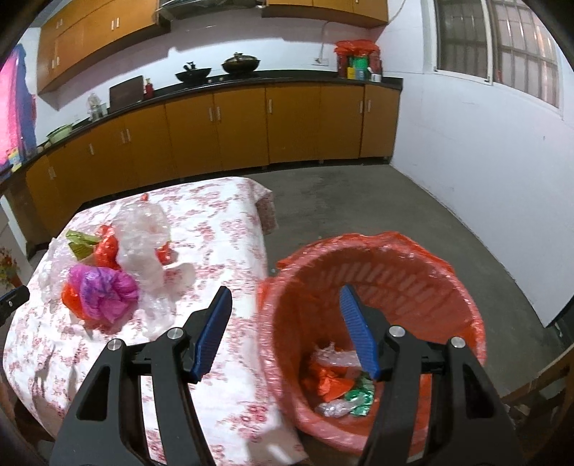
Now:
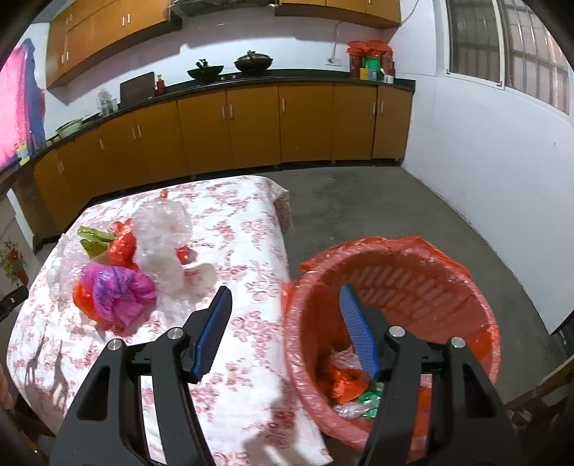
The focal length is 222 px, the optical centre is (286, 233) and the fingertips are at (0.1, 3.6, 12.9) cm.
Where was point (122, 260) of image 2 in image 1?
[106, 261]
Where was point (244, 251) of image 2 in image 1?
[222, 250]
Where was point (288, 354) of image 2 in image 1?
[261, 349]
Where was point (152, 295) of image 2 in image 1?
[135, 294]
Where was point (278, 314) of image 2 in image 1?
[253, 311]
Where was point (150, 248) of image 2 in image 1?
[131, 248]
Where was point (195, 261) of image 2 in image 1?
[176, 261]
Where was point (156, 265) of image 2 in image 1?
[137, 265]
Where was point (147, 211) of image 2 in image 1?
[128, 214]
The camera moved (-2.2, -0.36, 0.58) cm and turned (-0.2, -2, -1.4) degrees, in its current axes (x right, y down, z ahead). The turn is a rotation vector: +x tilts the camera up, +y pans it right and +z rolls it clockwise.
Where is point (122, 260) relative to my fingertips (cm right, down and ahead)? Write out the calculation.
Same point in image 1: (106, 261)
Lens distortion: too large to triangulate
Depth by eye ≈ 22.2 cm
Right of the camera ≈ -20.8 cm
Down from the camera ≈ 3.4 cm
From the fingertips = (right, down, depth) − fingertips = (-20.8, 3.4, 22.2) − (0.1, 3.6, 12.9) = (-20.9, -0.2, 9.3) cm
Would the fingertips close on that exact spot? no
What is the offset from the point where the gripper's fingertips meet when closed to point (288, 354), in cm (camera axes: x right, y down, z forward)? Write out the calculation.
Same point in image 1: (261, 349)
Lens distortion: too large to triangulate
Depth by eye ≈ 18.4 cm
Right of the camera ≈ 0.2 cm
Down from the camera ≈ 11.3 cm
From the fingertips = (right, down, depth) − fingertips = (0.2, 11.3, 18.4) − (0.1, 3.6, 12.9) = (0.1, 7.7, 5.5) cm
Would the fingertips close on that exact spot? no
